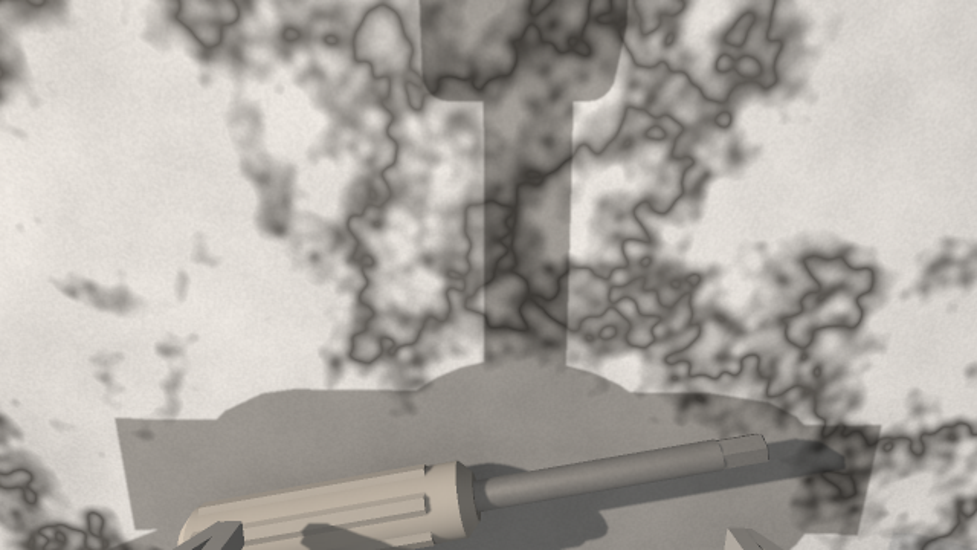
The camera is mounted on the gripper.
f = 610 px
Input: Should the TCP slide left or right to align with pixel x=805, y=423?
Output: That's right.
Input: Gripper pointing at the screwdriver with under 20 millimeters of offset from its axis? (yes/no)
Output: Yes.
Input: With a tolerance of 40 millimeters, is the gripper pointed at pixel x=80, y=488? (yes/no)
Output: No.
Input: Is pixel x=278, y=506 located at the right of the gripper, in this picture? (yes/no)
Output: No.
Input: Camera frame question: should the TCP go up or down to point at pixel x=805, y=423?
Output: Up, in the camera frame.
